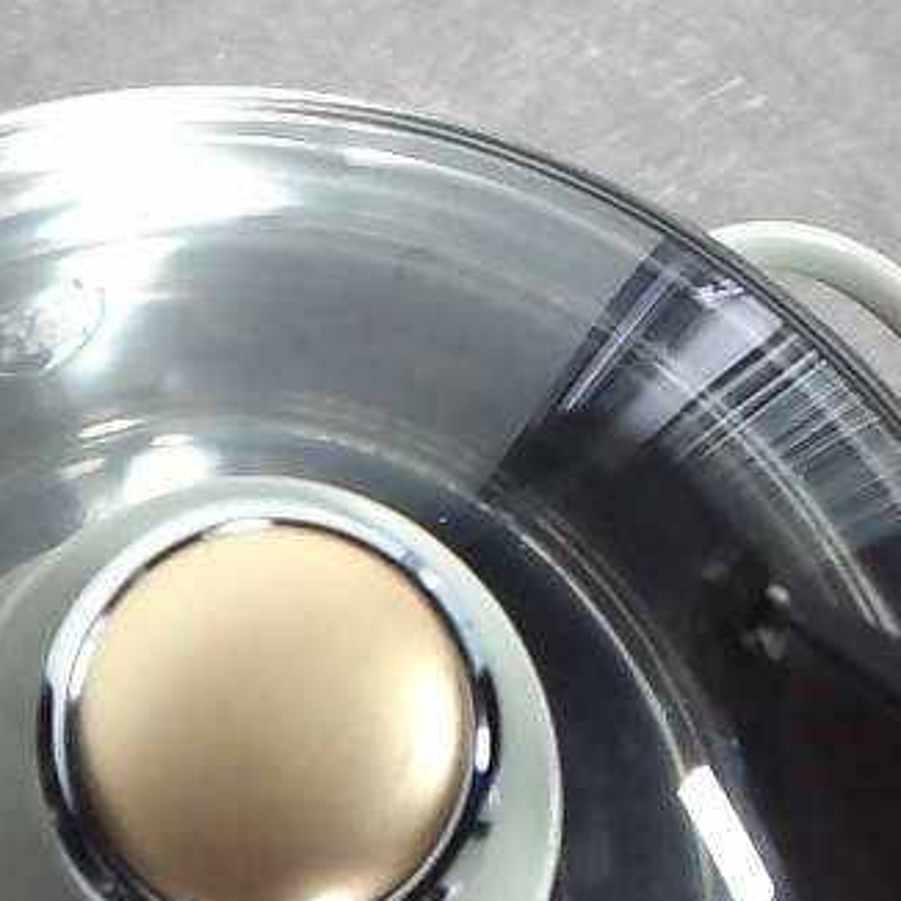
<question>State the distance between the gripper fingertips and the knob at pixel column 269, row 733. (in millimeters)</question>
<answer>15 millimeters</answer>
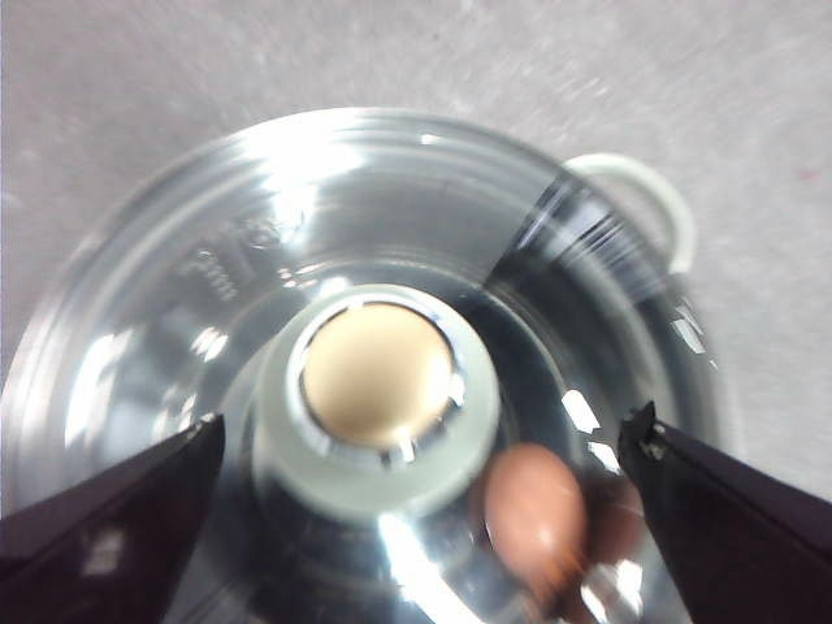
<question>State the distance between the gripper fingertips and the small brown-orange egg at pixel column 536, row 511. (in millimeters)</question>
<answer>138 millimeters</answer>
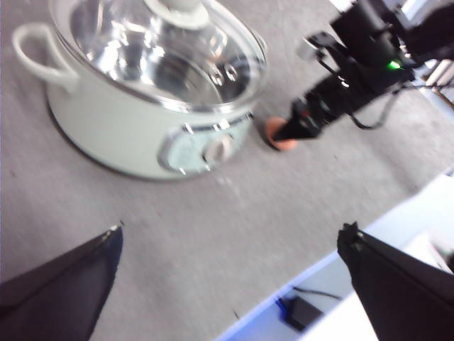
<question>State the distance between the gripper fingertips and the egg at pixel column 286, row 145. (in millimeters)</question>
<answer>409 millimeters</answer>
